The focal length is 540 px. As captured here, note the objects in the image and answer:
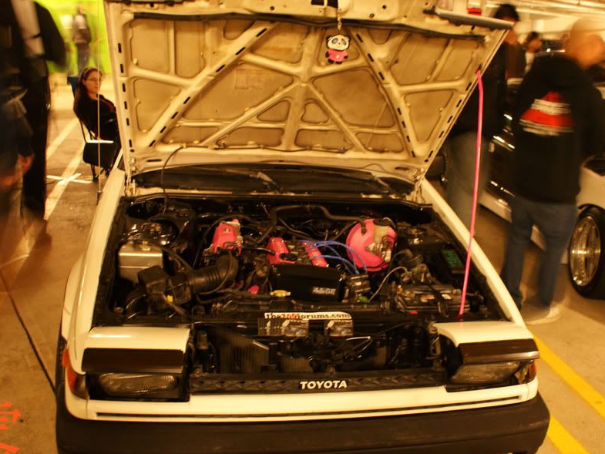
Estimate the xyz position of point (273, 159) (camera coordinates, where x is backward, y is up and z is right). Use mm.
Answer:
(-3045, 374, -158)

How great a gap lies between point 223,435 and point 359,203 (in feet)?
4.94

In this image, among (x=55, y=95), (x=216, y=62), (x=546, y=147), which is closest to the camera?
(x=216, y=62)

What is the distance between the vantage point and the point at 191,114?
9.03 ft

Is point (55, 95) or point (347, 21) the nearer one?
point (347, 21)

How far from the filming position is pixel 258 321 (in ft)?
6.58

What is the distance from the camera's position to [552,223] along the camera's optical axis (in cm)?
332

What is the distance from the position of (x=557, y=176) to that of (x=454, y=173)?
1.16 metres

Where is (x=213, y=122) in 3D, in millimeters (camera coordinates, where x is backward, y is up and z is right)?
(-2806, 537, -452)

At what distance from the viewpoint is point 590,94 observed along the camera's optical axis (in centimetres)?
299

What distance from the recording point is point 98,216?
2539 millimetres

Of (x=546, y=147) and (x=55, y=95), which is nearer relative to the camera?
(x=546, y=147)

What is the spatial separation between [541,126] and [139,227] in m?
2.32

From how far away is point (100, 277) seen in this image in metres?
2.15

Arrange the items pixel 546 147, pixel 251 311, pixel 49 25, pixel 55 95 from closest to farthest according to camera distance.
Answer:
pixel 251 311, pixel 546 147, pixel 49 25, pixel 55 95

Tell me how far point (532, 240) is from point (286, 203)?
2.75 m

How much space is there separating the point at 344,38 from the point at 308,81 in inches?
13.0

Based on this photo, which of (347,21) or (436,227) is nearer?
(347,21)

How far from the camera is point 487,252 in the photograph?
15.4ft

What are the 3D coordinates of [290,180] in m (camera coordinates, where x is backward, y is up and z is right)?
(-2.95, 0.25, -0.07)

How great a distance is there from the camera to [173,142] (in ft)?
9.38

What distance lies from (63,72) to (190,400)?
3.39 metres

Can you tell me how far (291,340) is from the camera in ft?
6.72
